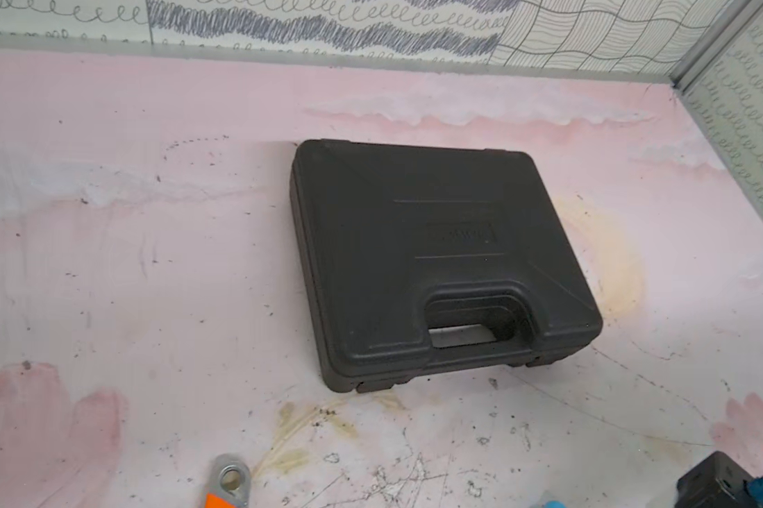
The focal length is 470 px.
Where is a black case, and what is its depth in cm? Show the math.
Pixel: (430, 230)
Edge pixels: (429, 148), (463, 368)
Apparent size = √((463 − 429)² + (368 − 148)²) = 223 px
Physical size ≈ 18.3 cm
Distance from the camera = focal length × physical size ÷ apparent size = 470 × 18.3 ÷ 223 = 38.6 cm
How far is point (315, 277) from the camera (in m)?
0.335
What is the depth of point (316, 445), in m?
0.336
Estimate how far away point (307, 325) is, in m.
0.373
